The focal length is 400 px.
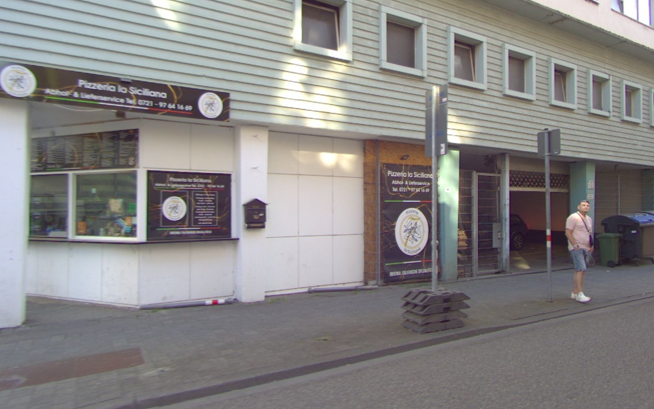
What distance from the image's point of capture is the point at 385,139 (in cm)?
882

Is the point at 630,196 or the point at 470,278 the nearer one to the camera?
the point at 470,278

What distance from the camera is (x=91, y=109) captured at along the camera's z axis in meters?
6.11

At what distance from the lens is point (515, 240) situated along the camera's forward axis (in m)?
16.3

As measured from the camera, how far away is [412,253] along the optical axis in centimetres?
902

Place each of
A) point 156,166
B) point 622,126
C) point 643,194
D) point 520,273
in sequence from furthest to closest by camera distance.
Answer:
point 643,194 > point 622,126 > point 520,273 > point 156,166

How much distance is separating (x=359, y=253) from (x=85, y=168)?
210 inches

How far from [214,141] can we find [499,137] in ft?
22.7

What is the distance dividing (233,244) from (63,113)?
345 centimetres

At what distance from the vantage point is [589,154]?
11.9 metres

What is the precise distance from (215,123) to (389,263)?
4460 mm

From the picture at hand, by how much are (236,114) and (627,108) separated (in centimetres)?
1333

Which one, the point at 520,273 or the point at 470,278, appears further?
the point at 520,273

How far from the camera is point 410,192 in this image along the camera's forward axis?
8.95m

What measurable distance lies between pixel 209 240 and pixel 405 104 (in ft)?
15.4

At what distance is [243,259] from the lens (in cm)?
689

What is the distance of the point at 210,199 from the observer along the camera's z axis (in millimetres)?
6949

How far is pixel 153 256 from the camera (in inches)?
255

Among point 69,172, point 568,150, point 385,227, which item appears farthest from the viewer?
point 568,150

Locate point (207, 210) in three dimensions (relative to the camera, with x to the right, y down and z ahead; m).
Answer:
(-2.07, 0.09, 6.97)

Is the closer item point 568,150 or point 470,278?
point 470,278

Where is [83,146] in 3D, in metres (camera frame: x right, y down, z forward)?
(-4.08, -0.93, 6.71)

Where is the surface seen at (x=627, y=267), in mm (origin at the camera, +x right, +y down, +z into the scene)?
(7977, 1608, 10874)
